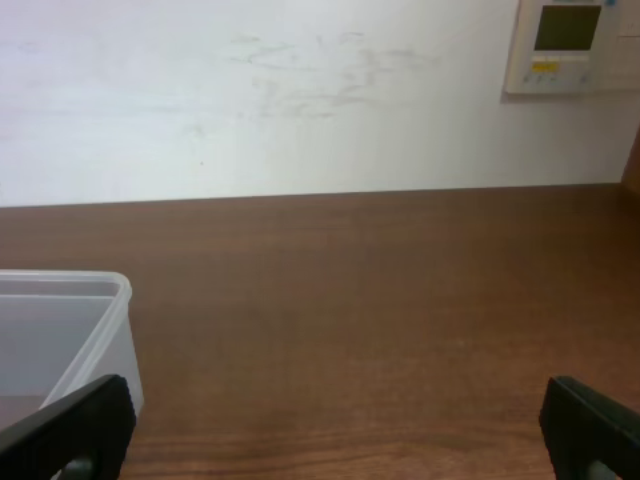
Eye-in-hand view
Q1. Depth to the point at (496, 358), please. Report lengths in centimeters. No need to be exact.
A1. Approximately 34 centimeters.

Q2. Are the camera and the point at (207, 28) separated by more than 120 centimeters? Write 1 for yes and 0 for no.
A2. 0

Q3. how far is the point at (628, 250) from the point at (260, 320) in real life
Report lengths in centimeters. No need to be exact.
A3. Approximately 43 centimeters.

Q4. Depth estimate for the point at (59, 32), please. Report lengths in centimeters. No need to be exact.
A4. Approximately 51 centimeters.

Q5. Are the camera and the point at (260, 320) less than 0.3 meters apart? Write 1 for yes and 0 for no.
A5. 0

